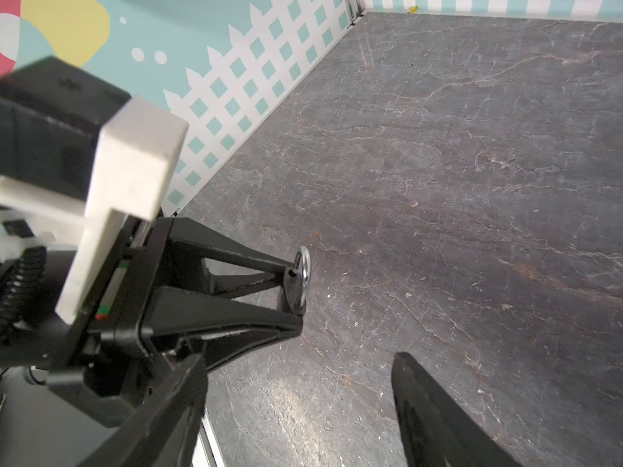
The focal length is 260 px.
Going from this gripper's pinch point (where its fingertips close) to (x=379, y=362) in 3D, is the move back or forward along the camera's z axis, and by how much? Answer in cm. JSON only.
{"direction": "forward", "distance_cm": 19.3}

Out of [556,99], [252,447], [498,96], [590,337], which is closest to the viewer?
[590,337]

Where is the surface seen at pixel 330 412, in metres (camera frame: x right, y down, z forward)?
(0.020, 0.179, 0.287)

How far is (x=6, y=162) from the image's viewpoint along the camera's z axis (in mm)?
72

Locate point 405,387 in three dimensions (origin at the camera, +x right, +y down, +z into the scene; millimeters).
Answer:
(30, 47, 89)

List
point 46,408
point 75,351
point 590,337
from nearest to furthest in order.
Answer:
point 75,351
point 590,337
point 46,408

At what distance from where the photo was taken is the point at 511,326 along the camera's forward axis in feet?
0.851

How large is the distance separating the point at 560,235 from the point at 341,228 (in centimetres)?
23.2

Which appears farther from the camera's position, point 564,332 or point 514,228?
point 514,228

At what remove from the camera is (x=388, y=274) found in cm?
32.5

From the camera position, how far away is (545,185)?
11.75 inches

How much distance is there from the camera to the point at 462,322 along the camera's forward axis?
0.903 feet

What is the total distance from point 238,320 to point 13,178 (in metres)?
0.095

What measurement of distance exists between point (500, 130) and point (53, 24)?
2.162 ft

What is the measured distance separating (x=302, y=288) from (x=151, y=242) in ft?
0.290

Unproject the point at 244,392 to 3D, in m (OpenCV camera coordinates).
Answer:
(-0.085, 0.187, 0.333)

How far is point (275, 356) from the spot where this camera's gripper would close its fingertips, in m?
0.264

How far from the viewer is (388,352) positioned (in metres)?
0.290

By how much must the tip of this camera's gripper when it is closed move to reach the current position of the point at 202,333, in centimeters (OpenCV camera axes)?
(-4.7, -0.2, 2.9)

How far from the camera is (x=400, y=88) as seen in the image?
449 mm

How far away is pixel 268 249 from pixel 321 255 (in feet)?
0.307

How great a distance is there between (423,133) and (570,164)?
0.165 m

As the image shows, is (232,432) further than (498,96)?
No

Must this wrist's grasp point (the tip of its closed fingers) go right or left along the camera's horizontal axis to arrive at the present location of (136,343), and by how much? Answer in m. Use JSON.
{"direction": "left", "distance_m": 0.068}

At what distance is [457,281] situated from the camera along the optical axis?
29.3cm

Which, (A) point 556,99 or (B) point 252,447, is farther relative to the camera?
(A) point 556,99

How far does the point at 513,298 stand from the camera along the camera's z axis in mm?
268
